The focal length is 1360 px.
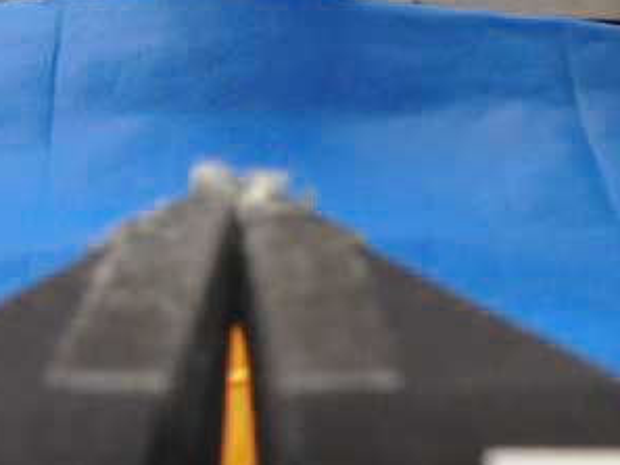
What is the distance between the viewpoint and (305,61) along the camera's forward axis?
0.687 m

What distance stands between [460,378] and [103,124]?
591mm

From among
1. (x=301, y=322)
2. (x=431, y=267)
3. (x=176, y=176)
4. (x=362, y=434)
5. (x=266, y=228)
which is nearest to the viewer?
(x=362, y=434)

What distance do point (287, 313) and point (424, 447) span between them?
0.027 metres

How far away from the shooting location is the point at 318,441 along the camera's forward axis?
8.7 centimetres

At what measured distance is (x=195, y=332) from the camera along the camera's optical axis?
11.3cm

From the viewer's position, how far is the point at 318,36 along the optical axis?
2.278 ft

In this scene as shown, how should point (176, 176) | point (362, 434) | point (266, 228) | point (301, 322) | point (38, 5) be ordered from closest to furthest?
point (362, 434) < point (301, 322) < point (266, 228) < point (176, 176) < point (38, 5)

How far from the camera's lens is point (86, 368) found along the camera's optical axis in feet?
0.309

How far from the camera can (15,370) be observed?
0.306ft

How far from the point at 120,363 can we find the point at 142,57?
0.609 metres

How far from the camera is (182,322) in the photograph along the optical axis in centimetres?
10.7

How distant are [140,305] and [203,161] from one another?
546 millimetres

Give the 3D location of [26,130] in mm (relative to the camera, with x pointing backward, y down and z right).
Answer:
(-668, -51, -141)

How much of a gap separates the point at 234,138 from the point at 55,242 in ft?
0.352

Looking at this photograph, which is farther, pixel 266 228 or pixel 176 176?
pixel 176 176

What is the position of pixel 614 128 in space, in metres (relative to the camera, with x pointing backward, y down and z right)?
(-0.672, -0.051, 0.149)

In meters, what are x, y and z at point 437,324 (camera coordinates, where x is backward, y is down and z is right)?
(-0.103, 0.007, 0.010)

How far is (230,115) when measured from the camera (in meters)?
0.670

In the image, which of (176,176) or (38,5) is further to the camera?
(38,5)

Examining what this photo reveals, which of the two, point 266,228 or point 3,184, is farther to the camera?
point 3,184

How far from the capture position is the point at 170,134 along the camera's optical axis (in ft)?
2.172

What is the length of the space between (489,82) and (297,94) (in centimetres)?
9.8
